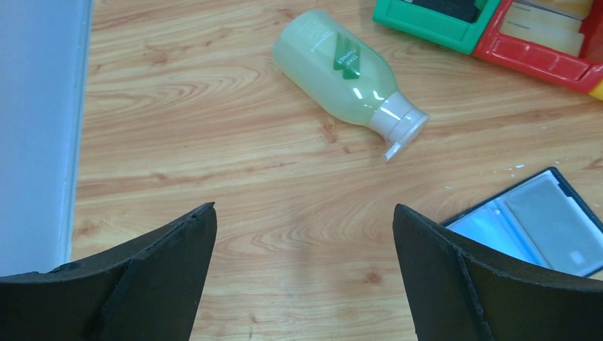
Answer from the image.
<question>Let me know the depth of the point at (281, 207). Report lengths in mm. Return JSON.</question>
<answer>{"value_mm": 346}</answer>
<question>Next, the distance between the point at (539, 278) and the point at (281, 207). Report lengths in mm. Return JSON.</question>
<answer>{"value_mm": 291}</answer>
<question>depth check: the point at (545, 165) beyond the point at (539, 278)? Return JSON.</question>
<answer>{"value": true}</answer>
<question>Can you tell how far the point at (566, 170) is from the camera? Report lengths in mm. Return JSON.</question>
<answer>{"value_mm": 320}</answer>
